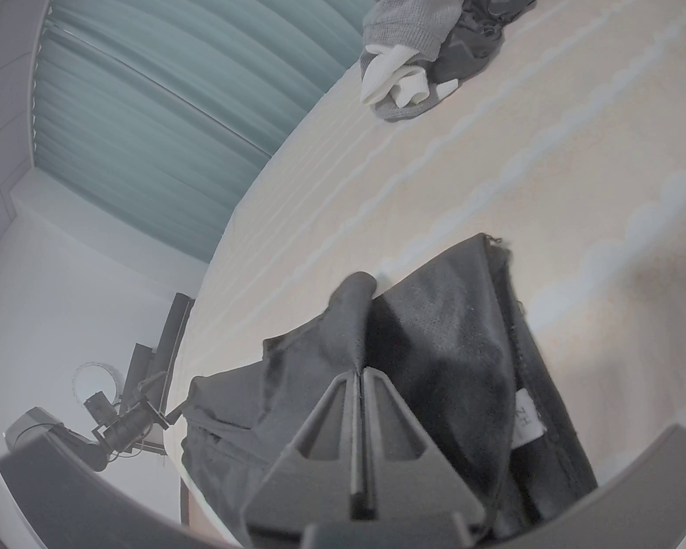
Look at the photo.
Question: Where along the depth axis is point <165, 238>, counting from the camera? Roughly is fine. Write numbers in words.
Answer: two thousand twenty-one millimetres

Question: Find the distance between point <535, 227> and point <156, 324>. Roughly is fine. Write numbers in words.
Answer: two thousand seven hundred forty-seven millimetres

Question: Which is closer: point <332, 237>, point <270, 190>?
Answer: point <332, 237>

